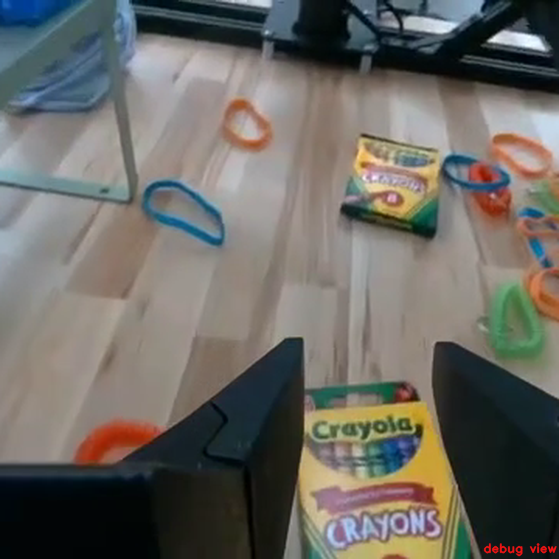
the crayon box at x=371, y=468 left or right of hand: Right.
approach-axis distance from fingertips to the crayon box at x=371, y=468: 9.9 centimeters.
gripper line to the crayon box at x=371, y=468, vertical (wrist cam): 10.9 centimeters down.
